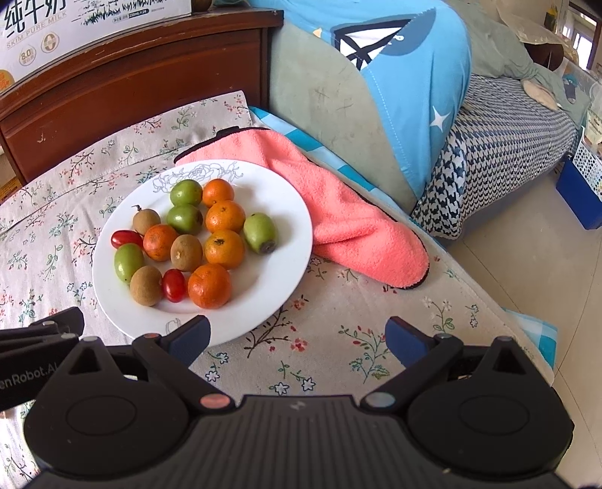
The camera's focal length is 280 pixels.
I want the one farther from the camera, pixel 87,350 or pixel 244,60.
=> Pixel 244,60
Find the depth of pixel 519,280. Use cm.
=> 63cm
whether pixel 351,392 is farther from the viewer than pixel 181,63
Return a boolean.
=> False
